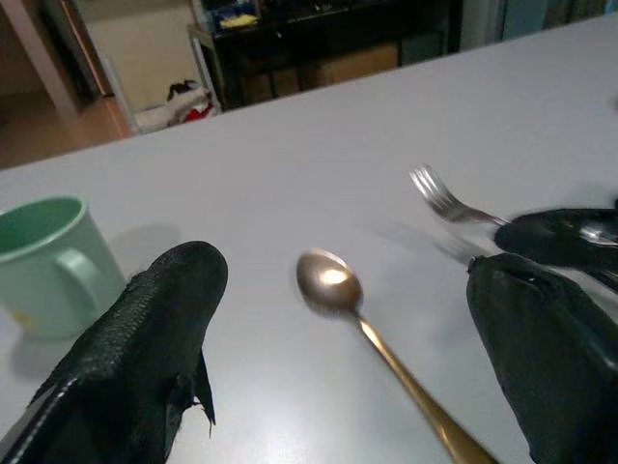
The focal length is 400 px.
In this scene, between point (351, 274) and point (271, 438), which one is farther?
point (351, 274)

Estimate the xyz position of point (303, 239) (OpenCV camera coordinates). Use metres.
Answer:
(-0.009, 0.004, 0.334)

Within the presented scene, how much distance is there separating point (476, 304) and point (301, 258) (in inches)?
8.15

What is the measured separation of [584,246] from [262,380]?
192mm

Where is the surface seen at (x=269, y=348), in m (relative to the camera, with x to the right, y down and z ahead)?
(-0.028, 0.072, 0.248)

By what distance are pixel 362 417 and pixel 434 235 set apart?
0.526 feet

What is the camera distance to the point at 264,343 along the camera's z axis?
25.1 centimetres

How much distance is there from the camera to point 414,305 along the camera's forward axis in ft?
0.85

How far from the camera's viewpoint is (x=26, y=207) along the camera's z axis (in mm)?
287

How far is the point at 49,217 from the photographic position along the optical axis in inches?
11.52

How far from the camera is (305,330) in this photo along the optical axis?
0.26 meters

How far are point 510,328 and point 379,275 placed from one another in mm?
206

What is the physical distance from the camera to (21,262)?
23.3 cm

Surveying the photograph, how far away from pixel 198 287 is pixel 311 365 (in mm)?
166

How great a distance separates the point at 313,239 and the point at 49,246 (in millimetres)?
186

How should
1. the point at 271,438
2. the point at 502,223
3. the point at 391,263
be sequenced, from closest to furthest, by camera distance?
the point at 271,438, the point at 502,223, the point at 391,263

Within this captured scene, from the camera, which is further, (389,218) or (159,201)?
(159,201)

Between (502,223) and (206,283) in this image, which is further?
(502,223)

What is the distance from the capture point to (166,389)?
2.70 inches

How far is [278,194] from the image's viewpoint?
40.4cm

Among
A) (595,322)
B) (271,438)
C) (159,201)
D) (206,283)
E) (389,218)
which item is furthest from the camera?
(159,201)

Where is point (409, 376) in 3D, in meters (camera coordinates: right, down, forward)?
(0.053, 0.079, 0.219)

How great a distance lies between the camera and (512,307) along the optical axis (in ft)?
0.26
